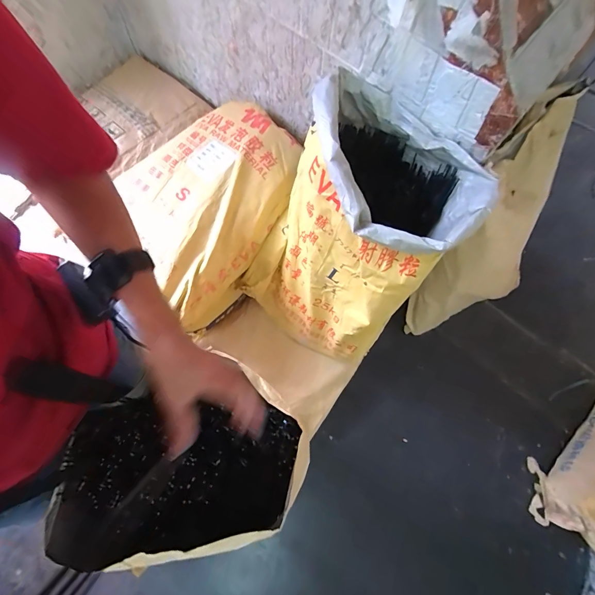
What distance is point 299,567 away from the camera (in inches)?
38.96

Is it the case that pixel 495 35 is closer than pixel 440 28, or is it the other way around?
pixel 495 35

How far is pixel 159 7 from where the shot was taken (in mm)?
916

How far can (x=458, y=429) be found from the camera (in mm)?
1117

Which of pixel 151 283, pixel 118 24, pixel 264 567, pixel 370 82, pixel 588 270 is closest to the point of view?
pixel 151 283

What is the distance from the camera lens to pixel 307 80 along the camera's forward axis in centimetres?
76.5

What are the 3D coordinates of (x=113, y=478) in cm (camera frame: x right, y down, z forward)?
(-26.6, 26.3, 49.1)

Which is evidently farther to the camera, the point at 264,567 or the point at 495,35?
the point at 264,567

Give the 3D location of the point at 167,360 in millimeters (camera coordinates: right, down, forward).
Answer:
(-135, 65, 353)

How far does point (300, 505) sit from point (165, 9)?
4.828 ft

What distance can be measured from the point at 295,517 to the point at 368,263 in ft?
2.804

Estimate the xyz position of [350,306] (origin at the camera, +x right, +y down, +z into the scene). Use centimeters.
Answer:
(12.5, 2.0, 80.1)

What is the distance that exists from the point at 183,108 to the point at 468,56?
2.819ft

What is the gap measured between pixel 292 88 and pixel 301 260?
1.348 feet

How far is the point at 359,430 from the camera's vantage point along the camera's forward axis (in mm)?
1126

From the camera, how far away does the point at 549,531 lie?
1055 millimetres

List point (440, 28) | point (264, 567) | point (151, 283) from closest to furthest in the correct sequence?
point (151, 283)
point (440, 28)
point (264, 567)

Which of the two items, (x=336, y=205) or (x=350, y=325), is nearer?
(x=336, y=205)

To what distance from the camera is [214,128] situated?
2.886 feet

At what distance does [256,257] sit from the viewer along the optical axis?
0.911 m

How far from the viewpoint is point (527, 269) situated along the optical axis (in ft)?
4.951

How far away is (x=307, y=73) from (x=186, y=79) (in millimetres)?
545

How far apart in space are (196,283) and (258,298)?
206mm
